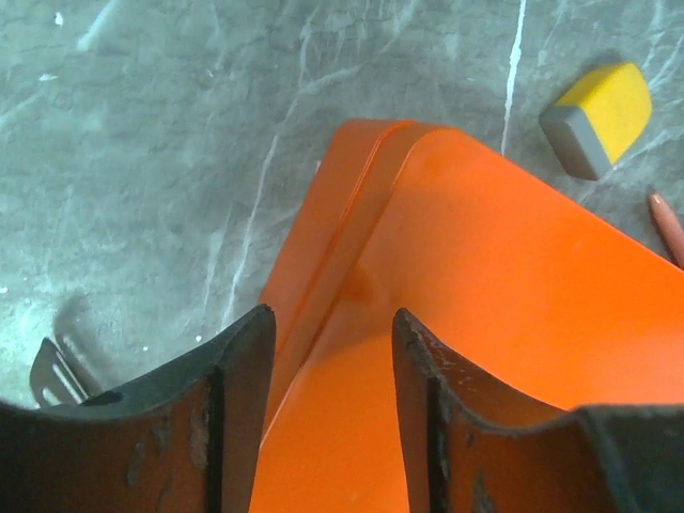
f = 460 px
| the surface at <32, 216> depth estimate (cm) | 18 |
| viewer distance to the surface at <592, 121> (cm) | 23 |
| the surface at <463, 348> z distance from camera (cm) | 18 |
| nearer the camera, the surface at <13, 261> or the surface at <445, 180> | surface at <445, 180> |
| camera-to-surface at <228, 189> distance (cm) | 20 |
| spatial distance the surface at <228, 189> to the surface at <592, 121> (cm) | 18 |
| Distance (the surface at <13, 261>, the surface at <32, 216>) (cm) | 2 |
